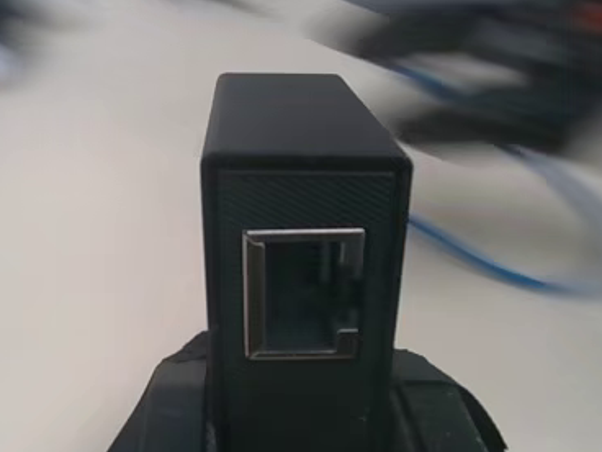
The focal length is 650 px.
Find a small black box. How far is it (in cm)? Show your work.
Location: (306, 179)
Opposite edges: (210, 329), (393, 329)
Apparent span = 393 - 210 = 183 px
Physical span ≈ 2.0 cm
Distance from the camera = focal length · physical span / apparent span = 650 · 2.0 / 183 = 7.1 cm
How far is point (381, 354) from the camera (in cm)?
7.1
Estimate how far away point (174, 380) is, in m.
0.079
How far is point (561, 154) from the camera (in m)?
0.241
